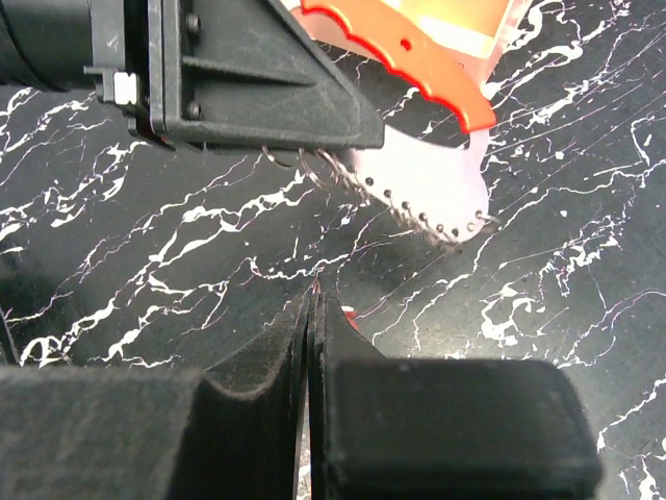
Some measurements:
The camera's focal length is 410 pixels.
> Along the viewing direction, how far away is the surface at (636, 473) (centimeters)? A rough figure will do.
24
> distance camera the surface at (605, 349)
In centimeters, please. A rough figure will do.
27
> Is the surface at (114, 322) set back farther from the camera than the surface at (226, 106)? Yes or no?
Yes.
> From where this photo was taken, how far away is the surface at (167, 278) (centimeters)? A rough figure will do.
33
> If I'm looking through this camera, how far away is the surface at (625, 309) (centimeters)? A rough figure will do.
27
> Kindly provide the distance between the surface at (167, 278) and the surface at (114, 322). In centimeters, please. A rough figure will do.
5
> Not the pixel distance, the real one: how far is the surface at (13, 114) from the surface at (226, 106) (centimeters)? A rough figure will do.
41
